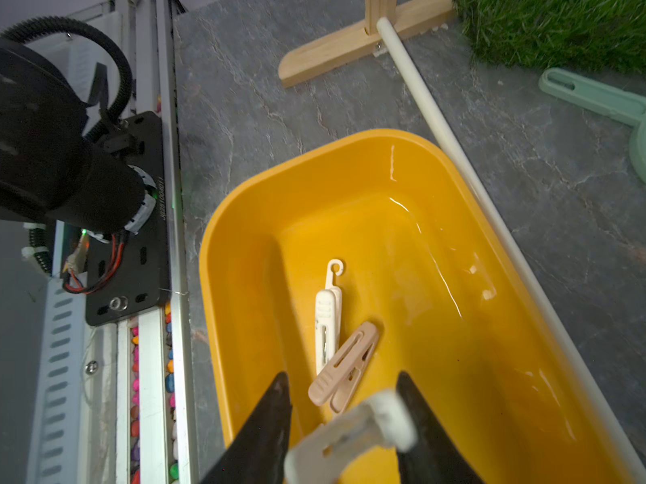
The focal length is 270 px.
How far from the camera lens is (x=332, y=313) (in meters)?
0.18

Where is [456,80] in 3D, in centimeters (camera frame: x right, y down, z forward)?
(12.6, -14.2, 24.5)

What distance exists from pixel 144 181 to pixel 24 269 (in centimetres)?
14.5

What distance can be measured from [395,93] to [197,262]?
23.4 centimetres

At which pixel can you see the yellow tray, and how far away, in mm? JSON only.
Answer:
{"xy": [244, 234], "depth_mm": 197}

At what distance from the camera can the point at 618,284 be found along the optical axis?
0.17 m

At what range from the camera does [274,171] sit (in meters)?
0.18

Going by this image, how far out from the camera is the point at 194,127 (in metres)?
0.29

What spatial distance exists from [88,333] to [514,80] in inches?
16.96

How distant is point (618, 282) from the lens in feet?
0.57

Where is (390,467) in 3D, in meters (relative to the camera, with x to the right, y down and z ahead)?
(0.044, 0.134, 0.174)

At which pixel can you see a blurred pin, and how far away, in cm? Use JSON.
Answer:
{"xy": [352, 436], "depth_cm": 8.8}

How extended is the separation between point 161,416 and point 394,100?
0.32 meters

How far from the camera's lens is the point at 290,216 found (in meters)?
0.22

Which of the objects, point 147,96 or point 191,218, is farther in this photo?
point 147,96

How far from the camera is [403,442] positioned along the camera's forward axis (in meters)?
0.08

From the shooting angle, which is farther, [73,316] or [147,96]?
[147,96]

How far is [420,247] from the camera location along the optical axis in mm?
204

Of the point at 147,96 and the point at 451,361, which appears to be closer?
the point at 451,361
